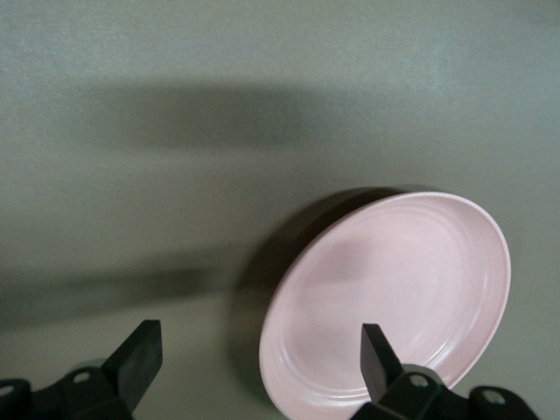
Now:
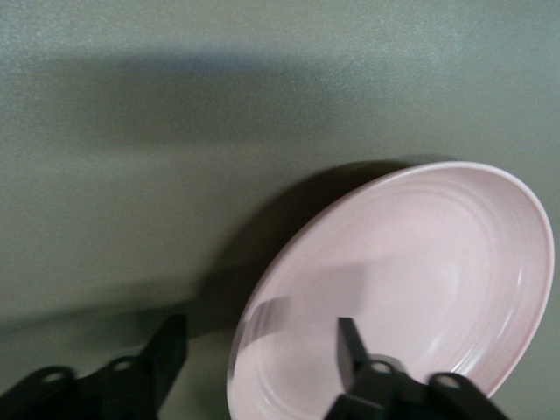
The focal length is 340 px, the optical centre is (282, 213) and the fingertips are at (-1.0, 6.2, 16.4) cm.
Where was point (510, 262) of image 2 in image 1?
[478, 271]
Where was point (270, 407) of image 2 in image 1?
[286, 371]
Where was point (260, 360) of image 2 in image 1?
[281, 333]
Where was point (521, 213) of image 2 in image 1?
[486, 235]
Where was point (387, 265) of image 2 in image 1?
[382, 266]
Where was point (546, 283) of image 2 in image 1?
[505, 290]
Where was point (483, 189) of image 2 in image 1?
[458, 214]
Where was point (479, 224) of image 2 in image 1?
[454, 240]
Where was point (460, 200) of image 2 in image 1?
[440, 221]
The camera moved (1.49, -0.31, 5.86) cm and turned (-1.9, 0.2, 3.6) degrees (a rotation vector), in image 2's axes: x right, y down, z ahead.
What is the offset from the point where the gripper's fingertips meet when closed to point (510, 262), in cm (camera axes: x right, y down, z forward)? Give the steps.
Match in image 1: (478, 271)
Lens distortion: small
Corrected for the turn = (478, 271) rotated by (1.9, -0.2, -3.6) degrees = (478, 247)
Parallax in x = 478 − 510 = -32 px
Pixels from centre = 478 − 282 = 196 px
Depth = (focal length × move right − pixels from centre × move ahead) / parallax = (340 × 1.49 − 196 × 5.86) / (-32) = (506.6 − 1148.56) / (-32) = -641.96 / (-32) = 20.1 cm
Right of the camera = (x − centre x) × depth / focal length = (510 − 282) × 20.1 / 340 = 13.5 cm
Down from the camera = (y − centre y) × depth / focal length = (262 − 213) × 20.1 / 340 = 2.9 cm
Offset = (right, down, depth) − fingertips = (13.5, 2.9, 20.1) − (-1.0, 6.2, 16.4) = (14.5, -3.3, 3.7) cm
Between the fingers? no
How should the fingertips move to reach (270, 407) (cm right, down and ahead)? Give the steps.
Match in image 1: (286, 371)
Lens distortion: small
Corrected for the turn = (286, 371) rotated by (1.9, -0.2, -3.6) degrees = (294, 357)
Parallax in y = 357 − 407 = -50 px
Pixels from centre = 357 − 213 = 144 px
Depth = (focal length × move down − pixels from centre × move ahead) / parallax = (340 × (-0.31) − 144 × 5.86) / (-50) = (-105.4 − 843.84) / (-50) = -949.24 / (-50) = 19.0 cm
Right of the camera = (x − centre x) × depth / focal length = (270 − 282) × 19.0 / 340 = -0.7 cm
Down from the camera = (y − centre y) × depth / focal length = (407 − 213) × 19.0 / 340 = 10.8 cm
Offset = (right, down, depth) − fingertips = (-0.7, 10.8, 19.0) − (-1.0, 6.2, 16.4) = (0.3, 4.6, 2.6) cm
Between the fingers? no
